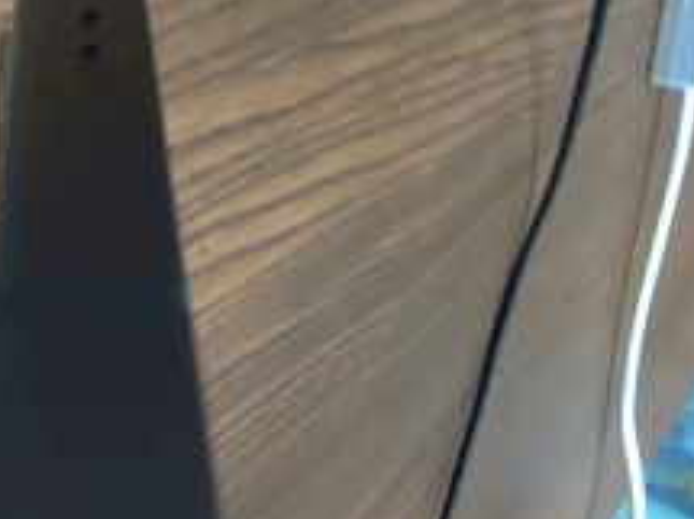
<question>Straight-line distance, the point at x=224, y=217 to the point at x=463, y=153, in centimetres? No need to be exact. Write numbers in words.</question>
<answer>Fourteen centimetres</answer>
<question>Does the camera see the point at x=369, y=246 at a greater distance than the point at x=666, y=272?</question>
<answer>No</answer>
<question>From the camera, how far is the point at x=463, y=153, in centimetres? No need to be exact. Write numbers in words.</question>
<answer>Thirty-six centimetres</answer>
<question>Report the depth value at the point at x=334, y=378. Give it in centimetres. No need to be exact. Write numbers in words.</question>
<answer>Thirty-two centimetres</answer>
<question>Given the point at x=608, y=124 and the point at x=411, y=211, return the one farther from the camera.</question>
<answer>The point at x=608, y=124</answer>
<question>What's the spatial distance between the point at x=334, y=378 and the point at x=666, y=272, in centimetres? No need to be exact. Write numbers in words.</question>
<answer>Forty-four centimetres</answer>
